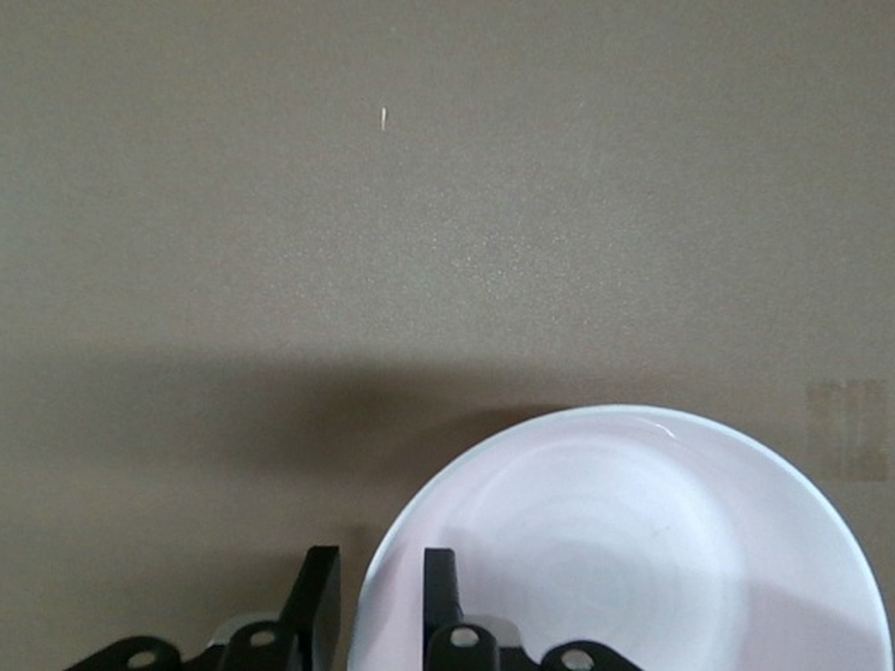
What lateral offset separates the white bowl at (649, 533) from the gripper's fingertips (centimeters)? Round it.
right 7 centimeters

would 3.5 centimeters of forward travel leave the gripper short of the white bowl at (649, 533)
no

